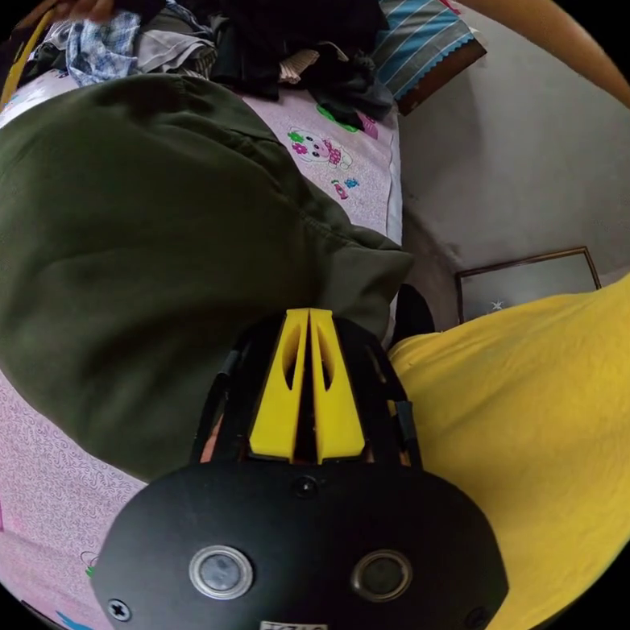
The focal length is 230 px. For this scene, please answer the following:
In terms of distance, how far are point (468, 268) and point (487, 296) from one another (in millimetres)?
425

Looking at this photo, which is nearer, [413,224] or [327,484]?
[327,484]

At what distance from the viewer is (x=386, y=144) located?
0.597m

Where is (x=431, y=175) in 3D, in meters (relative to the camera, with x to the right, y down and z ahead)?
(1.062, -1.240, 1.666)

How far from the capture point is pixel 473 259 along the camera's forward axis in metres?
2.314

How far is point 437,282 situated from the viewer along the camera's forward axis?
7.348 ft

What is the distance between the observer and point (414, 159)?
5.272 ft

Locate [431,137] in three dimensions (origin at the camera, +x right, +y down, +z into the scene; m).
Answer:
(0.966, -1.417, 1.362)

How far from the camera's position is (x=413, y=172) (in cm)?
172.0

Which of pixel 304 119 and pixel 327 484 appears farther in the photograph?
pixel 304 119

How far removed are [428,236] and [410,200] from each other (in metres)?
0.505

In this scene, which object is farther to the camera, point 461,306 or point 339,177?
point 461,306

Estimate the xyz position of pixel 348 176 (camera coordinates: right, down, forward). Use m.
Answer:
(0.074, -0.291, 0.424)

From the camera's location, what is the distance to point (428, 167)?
1.611m

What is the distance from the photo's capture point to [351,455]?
0.200ft

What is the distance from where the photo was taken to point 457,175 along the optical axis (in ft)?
5.101

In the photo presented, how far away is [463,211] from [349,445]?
253.1 cm

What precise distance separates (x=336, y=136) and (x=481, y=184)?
6.342 feet

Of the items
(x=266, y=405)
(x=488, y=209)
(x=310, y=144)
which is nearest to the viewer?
(x=266, y=405)

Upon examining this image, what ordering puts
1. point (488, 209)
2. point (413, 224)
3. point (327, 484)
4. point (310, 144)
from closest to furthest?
1. point (327, 484)
2. point (310, 144)
3. point (488, 209)
4. point (413, 224)

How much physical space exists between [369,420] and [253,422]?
3.8cm

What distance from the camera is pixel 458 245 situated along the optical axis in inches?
87.77

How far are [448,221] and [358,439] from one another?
2599 mm
